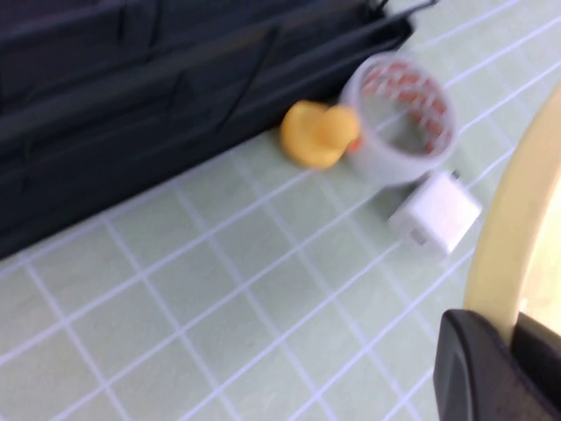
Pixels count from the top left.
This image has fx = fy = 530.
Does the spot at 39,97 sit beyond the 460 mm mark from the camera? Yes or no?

no

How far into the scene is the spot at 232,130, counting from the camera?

339 mm

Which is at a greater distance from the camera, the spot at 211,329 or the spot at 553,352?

the spot at 211,329

